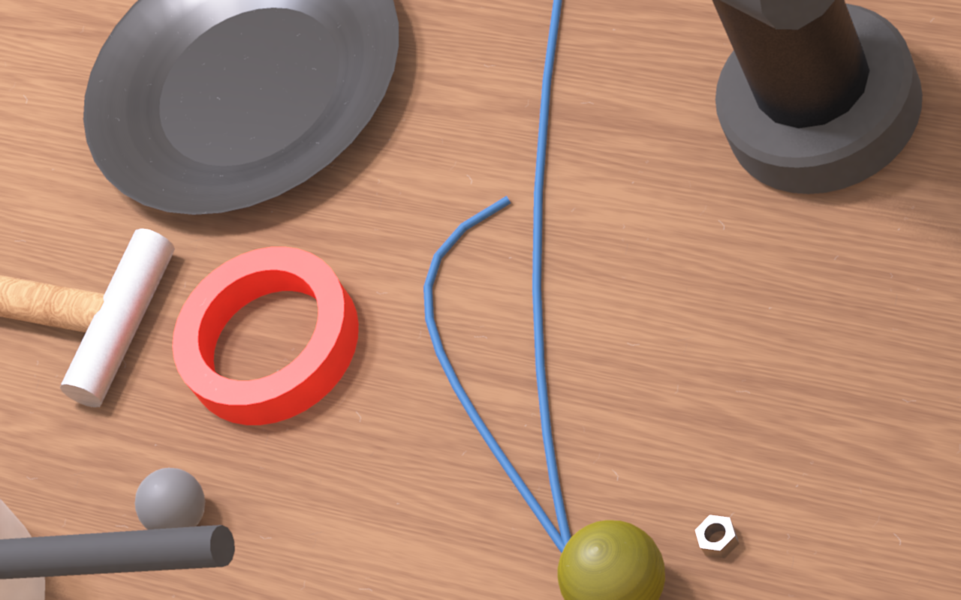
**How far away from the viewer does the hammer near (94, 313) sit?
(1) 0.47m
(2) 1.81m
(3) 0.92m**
2

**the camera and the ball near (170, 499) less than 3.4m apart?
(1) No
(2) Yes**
2

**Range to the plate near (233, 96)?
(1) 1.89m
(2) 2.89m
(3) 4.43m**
1

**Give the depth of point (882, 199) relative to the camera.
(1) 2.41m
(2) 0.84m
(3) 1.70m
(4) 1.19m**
3

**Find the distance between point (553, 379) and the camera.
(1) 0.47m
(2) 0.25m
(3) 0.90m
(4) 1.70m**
4

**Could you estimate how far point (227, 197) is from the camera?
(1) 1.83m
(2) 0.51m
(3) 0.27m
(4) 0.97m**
1

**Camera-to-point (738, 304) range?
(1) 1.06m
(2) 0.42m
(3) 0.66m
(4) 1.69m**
4

